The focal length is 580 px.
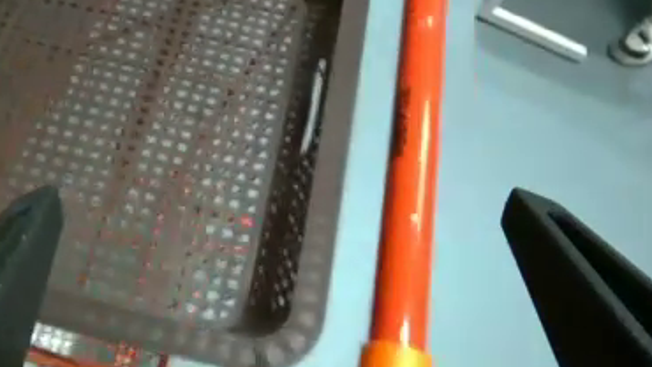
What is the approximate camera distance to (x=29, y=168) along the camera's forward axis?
360 millimetres

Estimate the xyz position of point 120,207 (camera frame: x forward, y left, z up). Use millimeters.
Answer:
(364, 135, -15)

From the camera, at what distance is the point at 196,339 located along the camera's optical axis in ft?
0.924

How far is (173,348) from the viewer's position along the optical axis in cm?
27.5

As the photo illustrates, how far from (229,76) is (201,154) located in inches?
2.85

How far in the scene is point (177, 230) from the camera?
36.7 cm

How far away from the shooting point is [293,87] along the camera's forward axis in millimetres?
446

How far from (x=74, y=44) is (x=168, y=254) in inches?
7.21

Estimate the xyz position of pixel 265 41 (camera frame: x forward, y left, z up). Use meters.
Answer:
(0.463, 0.050, 0.112)

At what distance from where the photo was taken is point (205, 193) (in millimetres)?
387

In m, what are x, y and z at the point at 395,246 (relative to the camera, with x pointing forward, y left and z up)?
(0.283, -0.032, -0.030)

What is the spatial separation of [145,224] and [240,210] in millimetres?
64

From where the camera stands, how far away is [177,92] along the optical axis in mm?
420

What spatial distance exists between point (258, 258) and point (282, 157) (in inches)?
3.17

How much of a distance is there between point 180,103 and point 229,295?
0.496 ft

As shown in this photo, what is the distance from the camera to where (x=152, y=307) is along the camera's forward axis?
13.16 inches

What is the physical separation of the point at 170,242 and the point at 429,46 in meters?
0.195

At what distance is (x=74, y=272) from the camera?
33.2cm
